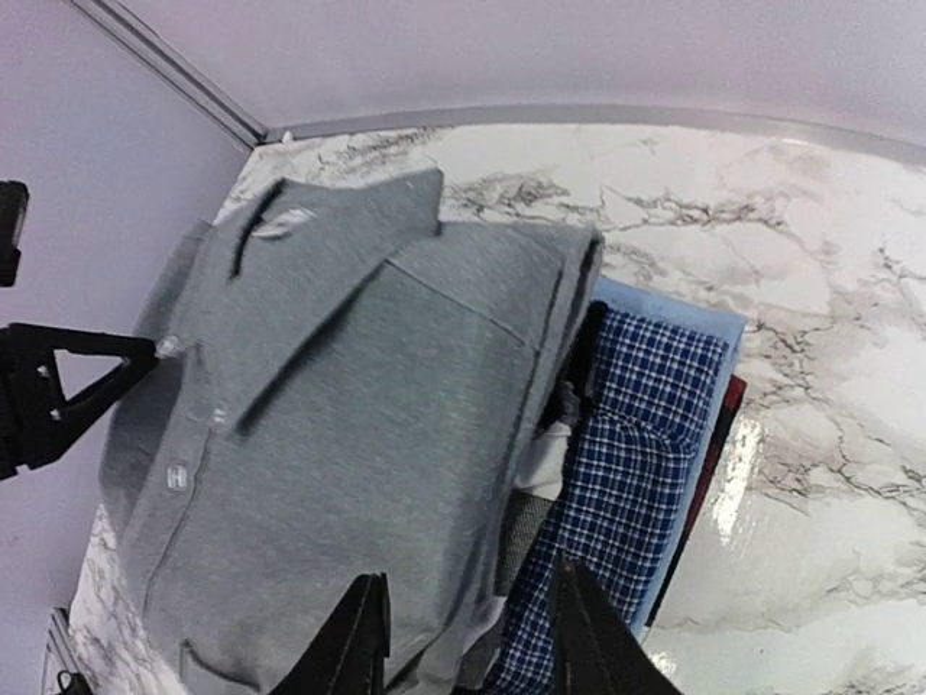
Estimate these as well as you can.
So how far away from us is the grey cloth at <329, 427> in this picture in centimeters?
about 15.0 cm
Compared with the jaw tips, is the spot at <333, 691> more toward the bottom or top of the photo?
bottom
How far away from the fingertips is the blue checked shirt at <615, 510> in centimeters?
about 9.8 cm
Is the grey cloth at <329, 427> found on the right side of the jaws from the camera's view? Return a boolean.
false
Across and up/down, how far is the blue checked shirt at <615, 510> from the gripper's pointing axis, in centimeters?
right: 6.0 cm; down: 4.3 cm
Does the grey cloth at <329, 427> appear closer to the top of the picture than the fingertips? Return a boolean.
true
